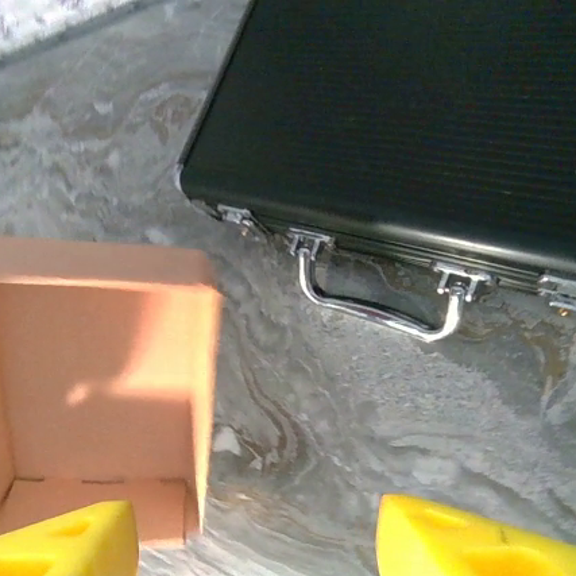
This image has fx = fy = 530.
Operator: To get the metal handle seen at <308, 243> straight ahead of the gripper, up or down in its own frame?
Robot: down
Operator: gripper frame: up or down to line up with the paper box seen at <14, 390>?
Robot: down
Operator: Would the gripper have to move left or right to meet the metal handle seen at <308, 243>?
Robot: right
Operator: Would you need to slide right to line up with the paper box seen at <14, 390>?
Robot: no
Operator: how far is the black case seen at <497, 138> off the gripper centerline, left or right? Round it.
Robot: right: 12 centimeters
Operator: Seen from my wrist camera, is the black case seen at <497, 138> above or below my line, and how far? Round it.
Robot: up: 5 centimeters
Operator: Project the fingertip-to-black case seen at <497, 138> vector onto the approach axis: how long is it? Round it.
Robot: 20 centimeters
